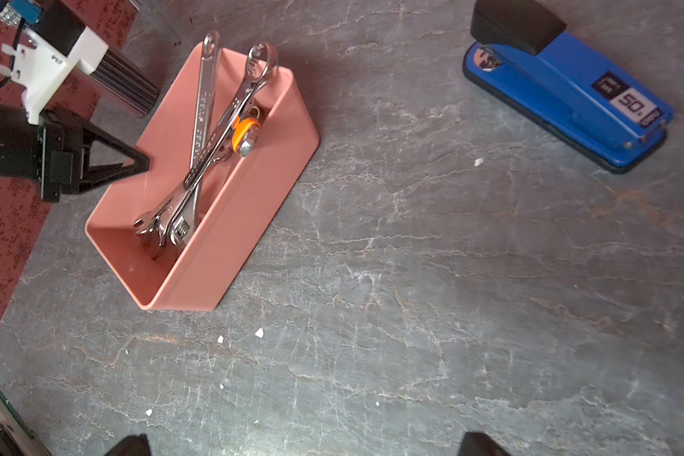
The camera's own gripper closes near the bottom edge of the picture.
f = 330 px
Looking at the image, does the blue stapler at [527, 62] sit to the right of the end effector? yes
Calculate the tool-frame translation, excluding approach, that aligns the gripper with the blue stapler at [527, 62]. Move 16.2 cm right and 10.3 cm up.
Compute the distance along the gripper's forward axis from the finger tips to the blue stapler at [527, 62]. It's 21.2 cm.
